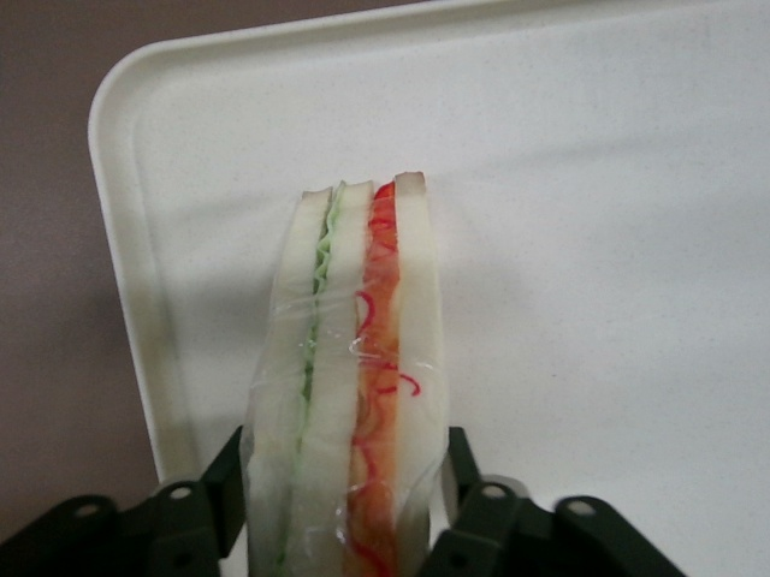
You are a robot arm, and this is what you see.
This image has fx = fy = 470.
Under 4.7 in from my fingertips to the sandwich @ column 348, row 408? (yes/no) Yes
